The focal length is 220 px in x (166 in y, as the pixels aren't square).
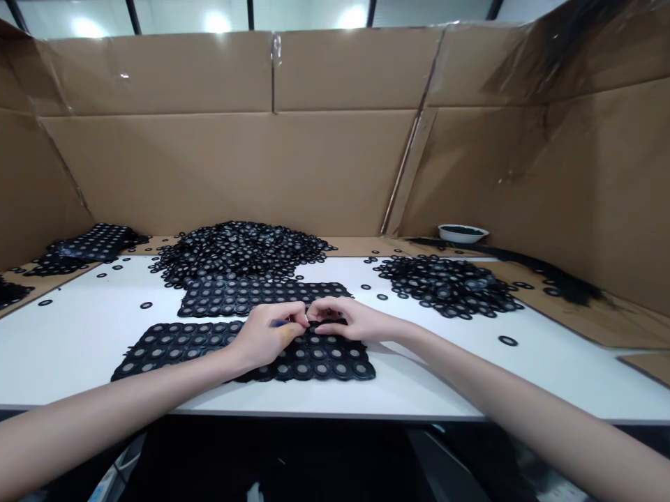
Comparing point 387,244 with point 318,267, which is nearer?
point 318,267

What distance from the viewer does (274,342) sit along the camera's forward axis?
8.79 inches

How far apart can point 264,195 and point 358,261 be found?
0.360 m

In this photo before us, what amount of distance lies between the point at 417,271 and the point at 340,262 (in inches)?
6.39

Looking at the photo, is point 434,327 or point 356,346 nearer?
point 356,346

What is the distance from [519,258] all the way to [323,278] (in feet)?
1.610

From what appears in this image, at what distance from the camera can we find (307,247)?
586mm

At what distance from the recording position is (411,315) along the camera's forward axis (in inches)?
15.92

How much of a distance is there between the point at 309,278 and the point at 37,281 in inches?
22.60

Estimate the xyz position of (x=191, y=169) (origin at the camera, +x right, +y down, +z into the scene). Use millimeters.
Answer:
(-391, -302, 520)

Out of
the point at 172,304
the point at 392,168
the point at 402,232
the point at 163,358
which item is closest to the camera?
the point at 163,358

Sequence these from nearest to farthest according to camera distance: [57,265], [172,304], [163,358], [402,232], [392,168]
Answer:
1. [163,358]
2. [172,304]
3. [57,265]
4. [392,168]
5. [402,232]

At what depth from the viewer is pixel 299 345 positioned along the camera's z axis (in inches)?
11.22

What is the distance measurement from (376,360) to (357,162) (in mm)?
604

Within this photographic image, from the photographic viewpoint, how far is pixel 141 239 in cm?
55.9

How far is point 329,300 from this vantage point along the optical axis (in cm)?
31.5

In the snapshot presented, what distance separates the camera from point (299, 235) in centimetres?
62.7

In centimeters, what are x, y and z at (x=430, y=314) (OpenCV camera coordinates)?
(14.7, 13.7, 41.2)

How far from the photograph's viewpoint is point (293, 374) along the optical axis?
24.8 centimetres

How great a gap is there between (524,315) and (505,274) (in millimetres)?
153

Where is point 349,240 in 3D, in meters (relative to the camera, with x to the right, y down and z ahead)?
(0.041, -0.043, 0.733)

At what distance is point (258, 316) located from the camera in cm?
24.5

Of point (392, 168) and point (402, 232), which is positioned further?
point (402, 232)
